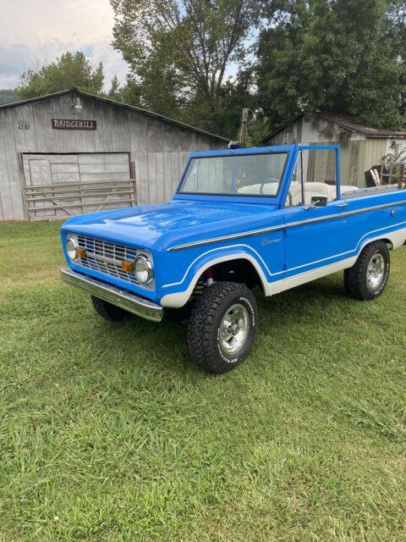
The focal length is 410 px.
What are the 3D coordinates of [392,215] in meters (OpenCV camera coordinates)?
(2.38, -0.70, 5.13)

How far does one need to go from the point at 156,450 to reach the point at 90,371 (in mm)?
1154

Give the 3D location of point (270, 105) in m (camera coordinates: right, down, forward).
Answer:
(3.36, -8.26, 20.42)

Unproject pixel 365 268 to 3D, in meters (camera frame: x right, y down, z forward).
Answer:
(1.93, -0.03, 4.84)

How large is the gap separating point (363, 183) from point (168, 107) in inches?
551

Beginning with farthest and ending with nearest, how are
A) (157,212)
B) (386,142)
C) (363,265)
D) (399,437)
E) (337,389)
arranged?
(386,142) > (363,265) > (157,212) > (337,389) > (399,437)

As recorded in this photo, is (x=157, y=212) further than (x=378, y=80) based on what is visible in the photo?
No

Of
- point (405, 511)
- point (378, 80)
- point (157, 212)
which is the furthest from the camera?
point (378, 80)

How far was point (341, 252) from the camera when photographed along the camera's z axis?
4.44 m

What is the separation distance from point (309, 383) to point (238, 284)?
38.5 inches

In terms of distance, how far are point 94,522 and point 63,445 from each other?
68cm

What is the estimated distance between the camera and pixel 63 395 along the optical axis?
10.3 feet

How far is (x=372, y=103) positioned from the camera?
17734mm

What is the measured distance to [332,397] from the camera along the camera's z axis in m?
3.10

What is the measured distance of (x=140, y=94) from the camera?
24562 mm

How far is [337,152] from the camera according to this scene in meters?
4.36

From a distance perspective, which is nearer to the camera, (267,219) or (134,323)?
(267,219)

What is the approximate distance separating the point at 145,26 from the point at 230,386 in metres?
25.3

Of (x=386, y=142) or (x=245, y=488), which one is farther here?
(x=386, y=142)

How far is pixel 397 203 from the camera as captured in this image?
516 centimetres

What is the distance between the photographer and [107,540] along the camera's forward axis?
2006mm

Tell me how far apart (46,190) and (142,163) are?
3067mm

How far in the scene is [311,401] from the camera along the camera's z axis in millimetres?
3064
